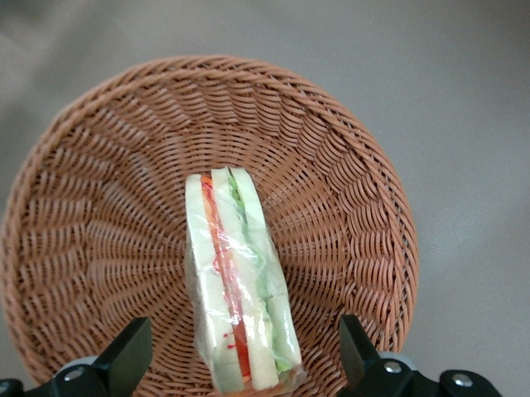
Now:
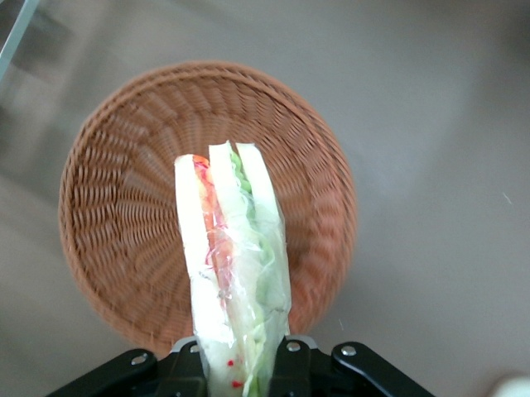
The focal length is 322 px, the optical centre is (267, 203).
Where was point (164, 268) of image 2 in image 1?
hidden
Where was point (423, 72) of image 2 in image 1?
[512, 122]
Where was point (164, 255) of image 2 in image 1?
[143, 303]
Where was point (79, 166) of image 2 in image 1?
[42, 171]
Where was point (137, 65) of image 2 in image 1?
[147, 47]
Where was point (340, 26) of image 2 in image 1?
[418, 47]
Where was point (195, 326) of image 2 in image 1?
moved
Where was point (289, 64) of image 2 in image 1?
[346, 81]
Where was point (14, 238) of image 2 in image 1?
out of view
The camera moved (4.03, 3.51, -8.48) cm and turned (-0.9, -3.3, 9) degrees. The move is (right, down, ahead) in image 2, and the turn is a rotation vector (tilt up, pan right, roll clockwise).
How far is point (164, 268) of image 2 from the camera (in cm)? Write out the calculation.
Match in image 1: hidden, so can't triangulate
Estimated depth ~ 36.0 cm
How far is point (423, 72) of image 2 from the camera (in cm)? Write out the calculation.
Match in image 1: (512, 122)
Lens distortion: small
Corrected for the turn = (512, 122) rotated by (0.9, 3.3, -9) degrees = (527, 72)
Disparity in x = 527 - 423 = 104 px
Pixels from centre = 527 - 267 = 260 px
Depth = (focal length * move right - pixels from centre * move ahead) / disparity = (322 * 4.03 - 260 * (-8.48)) / 104 = (1297.66 - (-2204.8)) / 104 = 3502.46 / 104 = 33.7 cm
